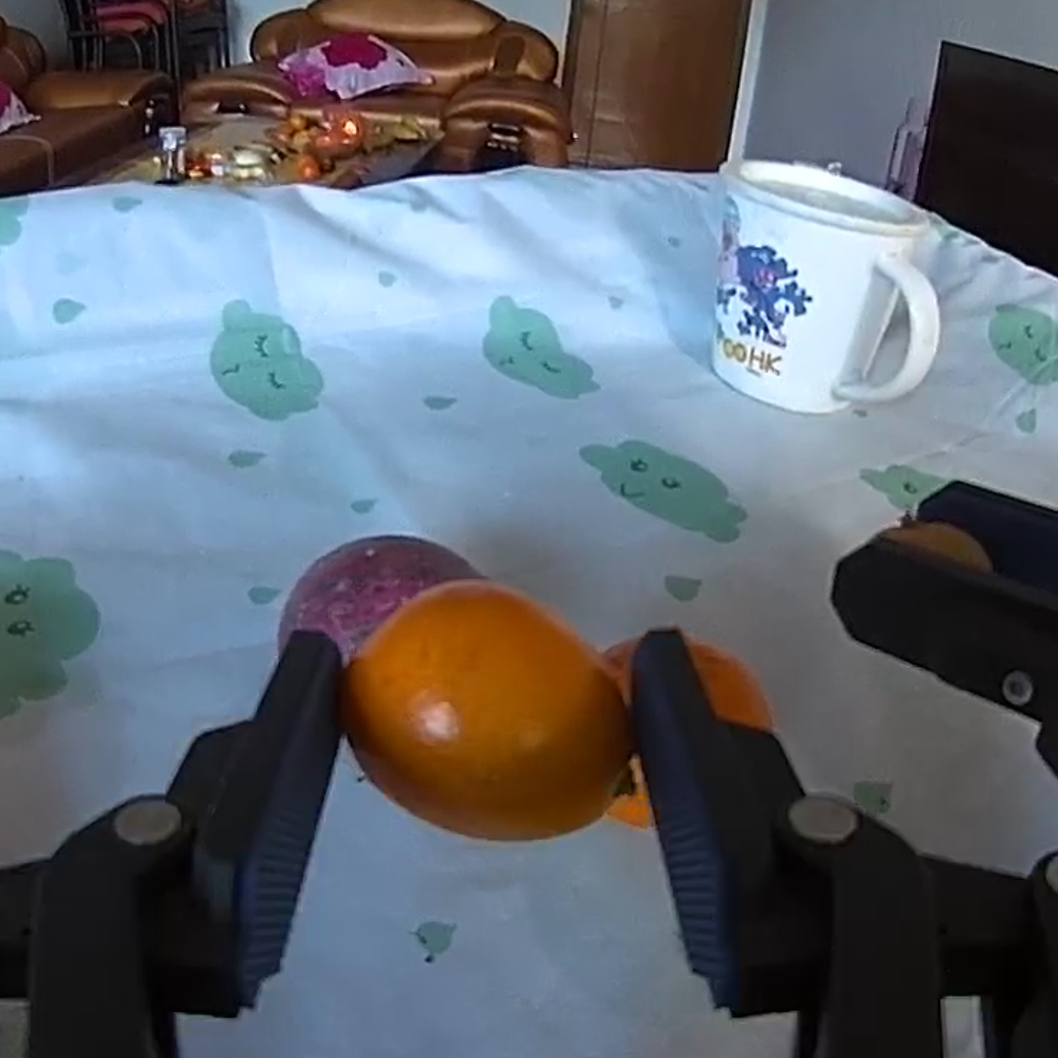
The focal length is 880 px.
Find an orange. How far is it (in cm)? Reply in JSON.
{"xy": [481, 717], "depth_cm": 10.4}
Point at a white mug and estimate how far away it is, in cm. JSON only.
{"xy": [816, 263], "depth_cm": 34.3}
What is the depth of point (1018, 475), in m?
0.339
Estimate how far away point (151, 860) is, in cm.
7.0
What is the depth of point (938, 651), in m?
0.119
